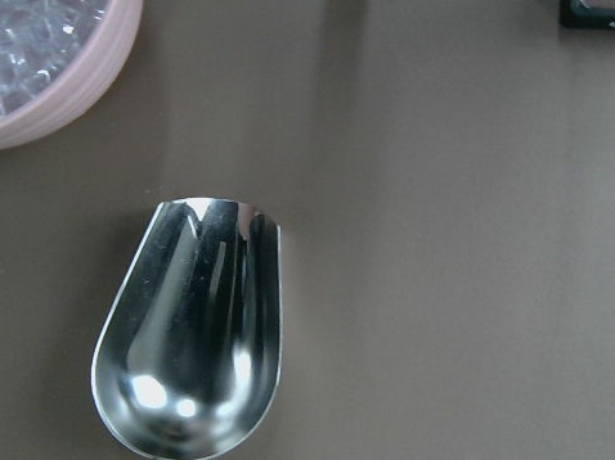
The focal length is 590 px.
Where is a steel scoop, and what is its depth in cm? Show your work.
Pixel: (189, 338)
Opposite edges: (93, 395), (273, 395)
Size in pixels = 273 - 93 = 180 px
True size ≈ 9.3 cm
Depth = focal length · true size / size in pixels = 590 · 9.3 / 180 = 30.5 cm
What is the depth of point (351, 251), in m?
0.352
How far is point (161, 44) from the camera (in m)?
0.359
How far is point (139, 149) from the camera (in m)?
0.357
